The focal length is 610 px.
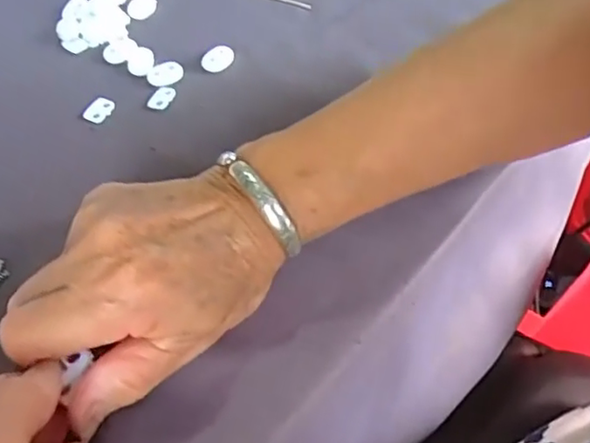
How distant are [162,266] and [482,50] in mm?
167

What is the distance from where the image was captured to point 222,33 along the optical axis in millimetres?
399

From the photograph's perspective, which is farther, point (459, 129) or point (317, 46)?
point (317, 46)

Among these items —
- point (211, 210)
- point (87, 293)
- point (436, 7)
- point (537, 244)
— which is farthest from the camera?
point (436, 7)

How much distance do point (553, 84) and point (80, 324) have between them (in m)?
0.22

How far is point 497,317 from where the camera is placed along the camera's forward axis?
0.37 metres

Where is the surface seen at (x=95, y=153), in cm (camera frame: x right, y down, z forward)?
(-11.2, -3.8, 34.0)

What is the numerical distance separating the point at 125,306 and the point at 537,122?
7.91 inches

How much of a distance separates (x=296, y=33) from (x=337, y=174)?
182mm

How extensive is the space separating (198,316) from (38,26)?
0.859 ft

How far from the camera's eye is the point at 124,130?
13.84 inches

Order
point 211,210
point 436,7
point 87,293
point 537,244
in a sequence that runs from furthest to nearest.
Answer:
1. point 436,7
2. point 537,244
3. point 211,210
4. point 87,293

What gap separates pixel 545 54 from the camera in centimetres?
26.4

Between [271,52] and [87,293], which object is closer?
[87,293]

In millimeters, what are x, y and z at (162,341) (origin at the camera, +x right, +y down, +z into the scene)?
(-51, 46, 234)

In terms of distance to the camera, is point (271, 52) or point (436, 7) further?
point (436, 7)

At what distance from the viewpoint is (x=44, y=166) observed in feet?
1.09

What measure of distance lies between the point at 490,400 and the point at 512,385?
1.8 centimetres

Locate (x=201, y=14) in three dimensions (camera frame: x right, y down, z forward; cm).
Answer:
(-6.4, -14.2, 41.5)

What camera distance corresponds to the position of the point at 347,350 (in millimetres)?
274

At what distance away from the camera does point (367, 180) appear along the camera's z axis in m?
0.27

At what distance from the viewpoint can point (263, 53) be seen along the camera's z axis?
394mm

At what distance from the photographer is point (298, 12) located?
0.42m
